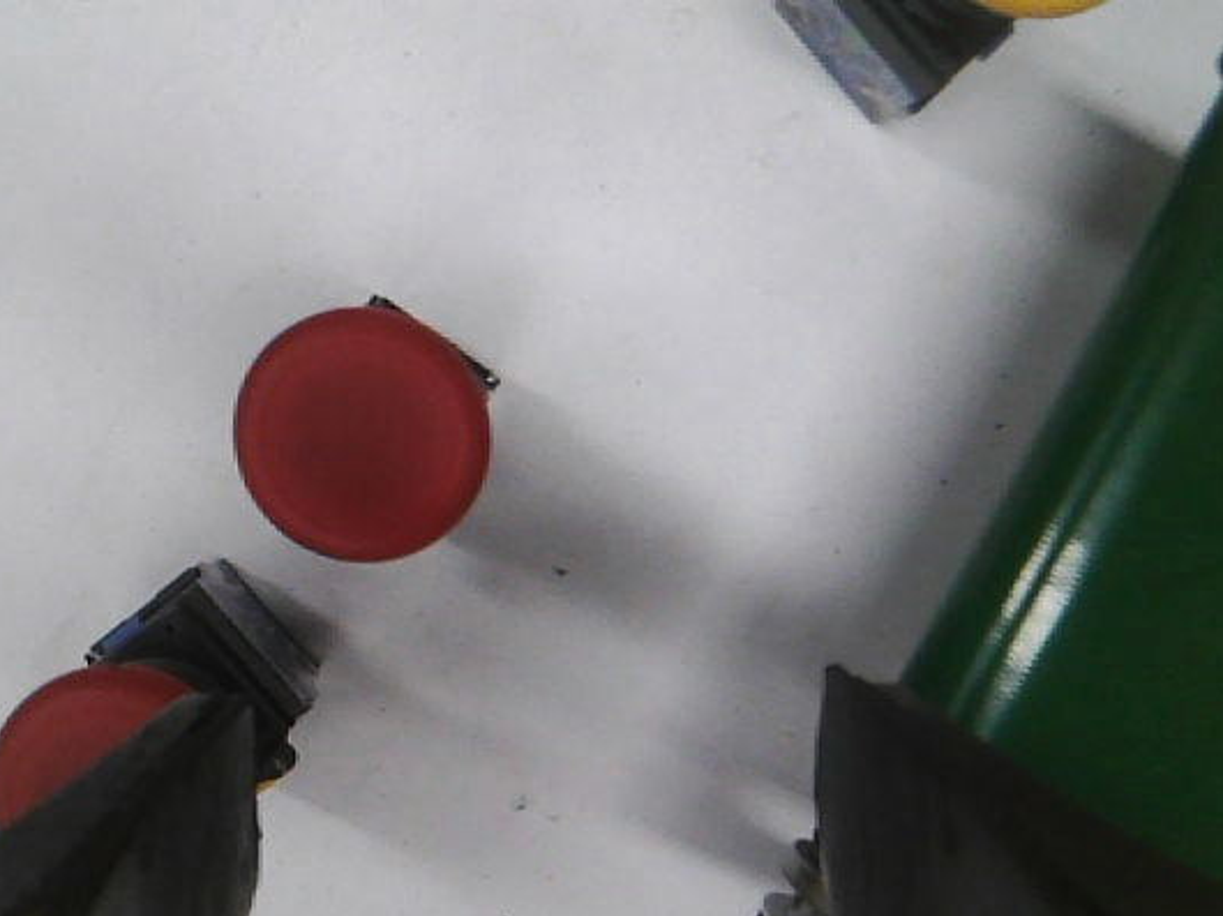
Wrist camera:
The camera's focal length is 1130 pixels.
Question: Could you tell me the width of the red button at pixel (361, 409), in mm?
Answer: 38 millimetres

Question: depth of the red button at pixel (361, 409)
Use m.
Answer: 0.168 metres

